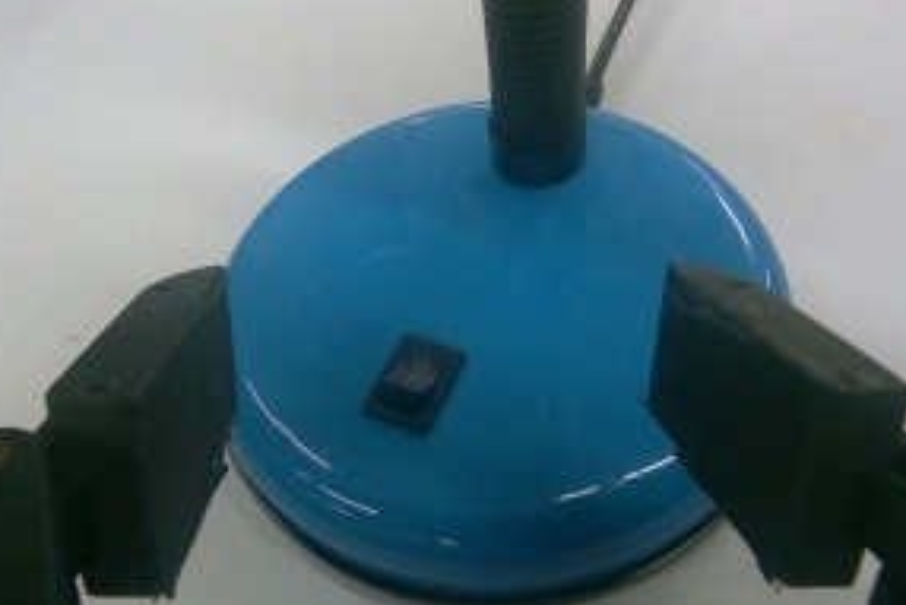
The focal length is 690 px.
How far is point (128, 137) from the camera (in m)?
0.259
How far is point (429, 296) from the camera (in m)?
0.159
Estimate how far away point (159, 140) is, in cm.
25.5
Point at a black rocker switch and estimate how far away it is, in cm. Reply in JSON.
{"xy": [416, 378], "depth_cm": 14.5}
